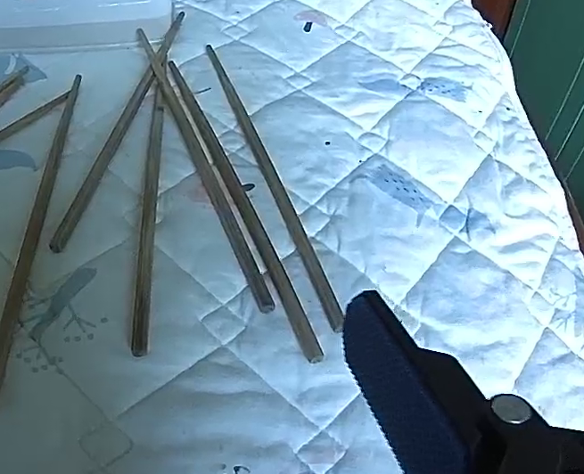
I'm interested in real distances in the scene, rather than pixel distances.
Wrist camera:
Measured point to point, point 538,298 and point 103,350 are 23 centimeters apart.
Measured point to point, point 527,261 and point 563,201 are 7 centimeters apart.
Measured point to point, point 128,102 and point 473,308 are 25 centimeters apart.
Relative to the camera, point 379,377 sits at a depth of 10 centimeters.
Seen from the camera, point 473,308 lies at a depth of 29 centimeters.
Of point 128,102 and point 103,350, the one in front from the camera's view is point 103,350.
